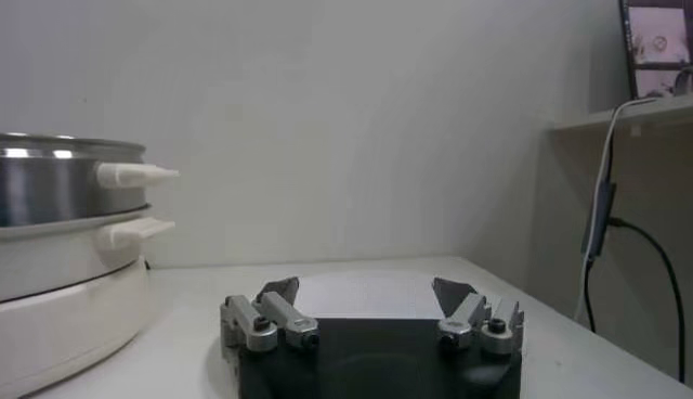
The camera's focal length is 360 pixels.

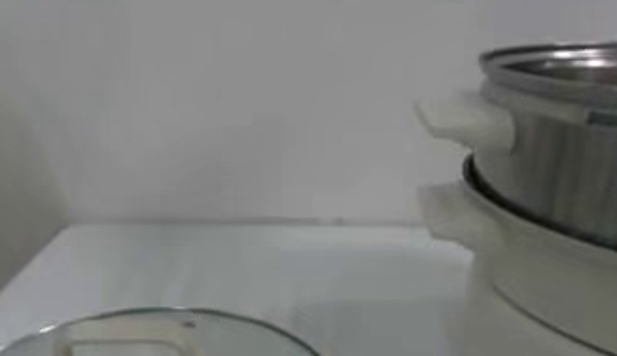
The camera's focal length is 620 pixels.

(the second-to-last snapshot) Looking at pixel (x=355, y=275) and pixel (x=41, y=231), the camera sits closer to pixel (x=41, y=231).
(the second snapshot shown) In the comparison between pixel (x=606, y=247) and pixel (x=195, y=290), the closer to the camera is pixel (x=606, y=247).
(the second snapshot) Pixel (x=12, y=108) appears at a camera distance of 69.6 centimeters.
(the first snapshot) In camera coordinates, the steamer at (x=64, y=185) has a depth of 30.7 centimeters.
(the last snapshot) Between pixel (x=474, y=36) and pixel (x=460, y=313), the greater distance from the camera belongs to pixel (x=474, y=36).
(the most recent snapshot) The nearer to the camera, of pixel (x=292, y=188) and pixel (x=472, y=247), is pixel (x=472, y=247).
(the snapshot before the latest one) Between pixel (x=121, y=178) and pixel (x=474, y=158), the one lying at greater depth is pixel (x=474, y=158).
